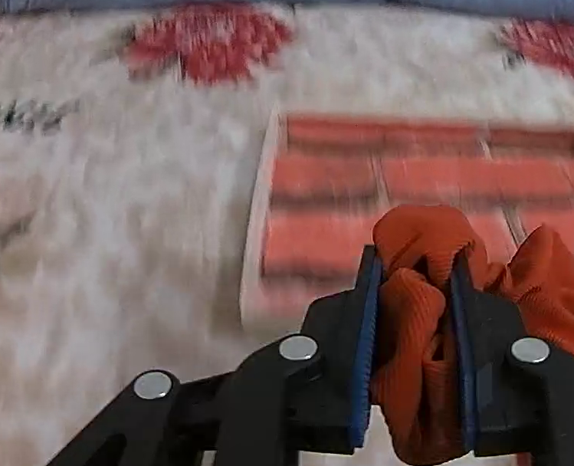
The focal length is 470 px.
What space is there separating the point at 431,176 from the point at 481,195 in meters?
0.05

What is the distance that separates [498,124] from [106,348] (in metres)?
0.40

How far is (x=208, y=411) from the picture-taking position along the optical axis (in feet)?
0.25

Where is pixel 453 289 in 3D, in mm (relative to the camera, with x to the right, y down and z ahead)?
(35, 13, 97)

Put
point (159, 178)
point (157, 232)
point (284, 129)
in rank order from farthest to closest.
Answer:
point (284, 129) → point (159, 178) → point (157, 232)

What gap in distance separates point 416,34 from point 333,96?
0.759ft

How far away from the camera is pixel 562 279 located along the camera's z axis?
10.7 centimetres

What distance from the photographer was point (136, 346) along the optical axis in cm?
29.8

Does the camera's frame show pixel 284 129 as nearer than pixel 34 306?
No

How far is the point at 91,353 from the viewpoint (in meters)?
0.29

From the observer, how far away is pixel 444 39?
0.63 metres

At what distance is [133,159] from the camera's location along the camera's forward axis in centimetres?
43.8

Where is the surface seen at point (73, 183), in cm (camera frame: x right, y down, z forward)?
(-20.5, -3.6, 41.6)

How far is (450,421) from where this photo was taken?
0.08 m

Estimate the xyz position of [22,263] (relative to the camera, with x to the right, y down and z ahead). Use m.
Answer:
(-0.220, 0.035, 0.347)

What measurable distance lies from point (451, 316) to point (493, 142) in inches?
15.91

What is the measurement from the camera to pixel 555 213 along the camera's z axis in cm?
36.4

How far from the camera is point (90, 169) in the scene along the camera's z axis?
16.91 inches

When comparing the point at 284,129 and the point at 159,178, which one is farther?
the point at 284,129

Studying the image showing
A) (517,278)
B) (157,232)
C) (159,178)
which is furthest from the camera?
(159,178)

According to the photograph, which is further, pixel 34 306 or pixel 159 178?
pixel 159 178

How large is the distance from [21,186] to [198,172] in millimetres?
185

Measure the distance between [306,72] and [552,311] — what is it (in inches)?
19.76
